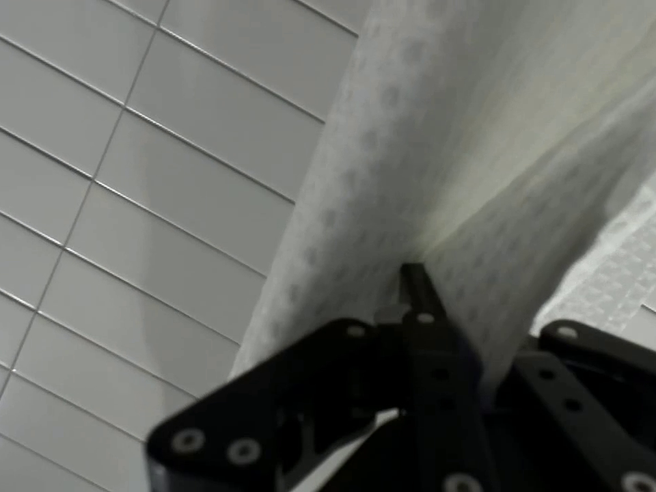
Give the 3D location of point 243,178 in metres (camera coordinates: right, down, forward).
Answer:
(-0.070, -0.056, 0.416)

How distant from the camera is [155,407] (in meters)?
0.462

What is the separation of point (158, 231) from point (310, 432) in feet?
1.161

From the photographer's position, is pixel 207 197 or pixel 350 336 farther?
pixel 207 197

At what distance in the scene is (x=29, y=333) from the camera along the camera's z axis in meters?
0.462

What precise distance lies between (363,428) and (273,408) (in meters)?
0.037

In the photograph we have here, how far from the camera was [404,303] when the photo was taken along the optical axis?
0.152 metres

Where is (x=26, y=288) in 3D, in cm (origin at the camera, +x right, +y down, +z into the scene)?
(-26.8, 3.8, 45.3)

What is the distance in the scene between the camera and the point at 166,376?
0.454 meters

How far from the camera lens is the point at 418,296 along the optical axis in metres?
0.143

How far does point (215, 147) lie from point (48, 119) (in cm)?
14.4

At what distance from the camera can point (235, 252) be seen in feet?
1.397

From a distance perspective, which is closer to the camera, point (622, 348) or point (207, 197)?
point (622, 348)

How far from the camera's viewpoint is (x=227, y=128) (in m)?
0.411

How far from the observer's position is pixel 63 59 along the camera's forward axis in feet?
1.364

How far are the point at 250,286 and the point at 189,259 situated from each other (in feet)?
0.187

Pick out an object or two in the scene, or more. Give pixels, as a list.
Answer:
- curtain [377,150]
